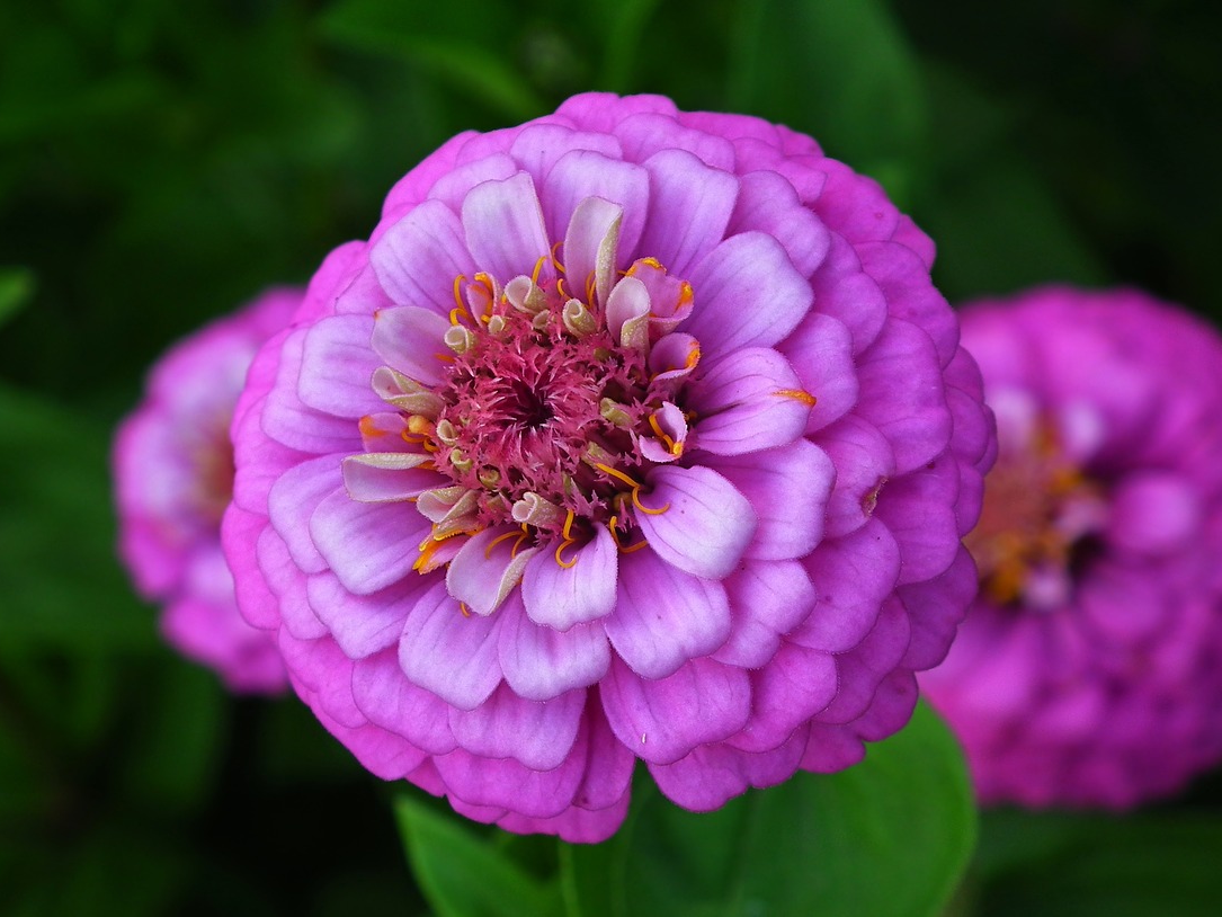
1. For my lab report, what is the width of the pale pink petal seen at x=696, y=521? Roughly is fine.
1 centimetre
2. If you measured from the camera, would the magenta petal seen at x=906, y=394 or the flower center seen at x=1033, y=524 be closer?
the magenta petal
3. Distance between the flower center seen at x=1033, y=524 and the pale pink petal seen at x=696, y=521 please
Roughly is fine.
10 centimetres
